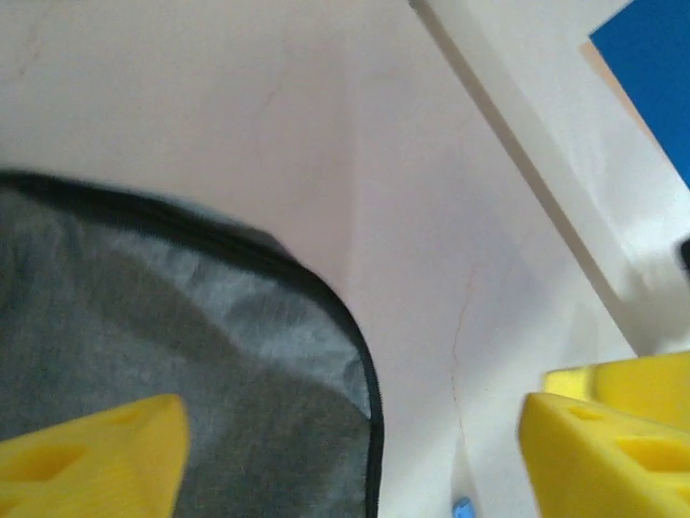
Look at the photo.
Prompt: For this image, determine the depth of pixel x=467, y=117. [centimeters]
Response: Approximately 54.8 centimeters.

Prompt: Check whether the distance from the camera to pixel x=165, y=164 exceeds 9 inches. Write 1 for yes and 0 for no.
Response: 1

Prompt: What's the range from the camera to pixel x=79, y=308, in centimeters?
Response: Depth: 22.4 centimeters.

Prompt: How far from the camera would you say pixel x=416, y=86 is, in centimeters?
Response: It's about 51.6 centimeters away.

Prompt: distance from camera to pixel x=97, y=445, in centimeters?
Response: Around 7.0 centimeters.

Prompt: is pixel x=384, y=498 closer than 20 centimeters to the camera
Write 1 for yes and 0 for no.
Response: 0

